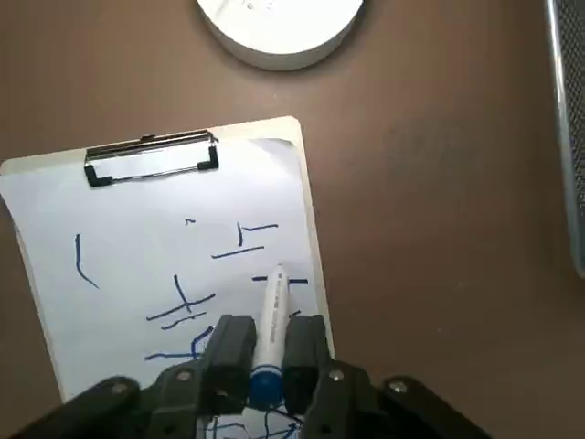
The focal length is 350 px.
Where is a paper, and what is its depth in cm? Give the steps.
Pixel: (141, 262)
Endpoints: (36, 287), (308, 239)
Span in pixels = √((308 − 36)² + (287 − 239)²) = 276 px
Actual span ≈ 21.2 cm
Distance = focal length × actual span / span in pixels = 350 × 21.2 / 276 = 26.9 cm
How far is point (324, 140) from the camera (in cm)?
26.7
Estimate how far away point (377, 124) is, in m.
0.268
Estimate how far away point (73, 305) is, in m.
0.271
